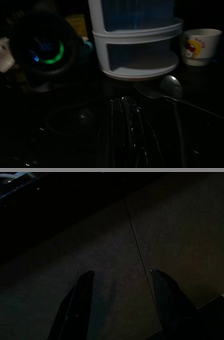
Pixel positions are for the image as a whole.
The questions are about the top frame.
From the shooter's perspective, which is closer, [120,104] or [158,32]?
[120,104]

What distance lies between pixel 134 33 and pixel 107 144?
262mm

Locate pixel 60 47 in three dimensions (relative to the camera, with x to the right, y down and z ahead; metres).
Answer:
(-0.118, -0.080, 0.320)

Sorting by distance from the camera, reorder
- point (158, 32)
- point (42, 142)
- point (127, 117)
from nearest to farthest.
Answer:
point (127, 117) < point (42, 142) < point (158, 32)

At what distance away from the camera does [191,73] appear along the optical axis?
35.4 cm

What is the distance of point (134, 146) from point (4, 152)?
9.71 inches

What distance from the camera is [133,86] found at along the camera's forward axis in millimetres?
337

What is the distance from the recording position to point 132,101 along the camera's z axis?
0.096m

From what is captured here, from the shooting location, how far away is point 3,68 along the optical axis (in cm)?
33.0

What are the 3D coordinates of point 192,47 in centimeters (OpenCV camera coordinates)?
(20.2, -8.8, 35.2)

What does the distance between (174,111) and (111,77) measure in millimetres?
181

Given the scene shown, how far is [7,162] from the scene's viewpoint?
201 mm

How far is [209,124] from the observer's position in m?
0.217

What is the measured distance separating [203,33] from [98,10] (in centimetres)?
28.4

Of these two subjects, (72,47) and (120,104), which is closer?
(120,104)

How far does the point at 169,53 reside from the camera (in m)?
0.409

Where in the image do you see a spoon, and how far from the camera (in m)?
(172, 85), 0.291 m

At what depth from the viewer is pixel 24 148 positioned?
0.218 m
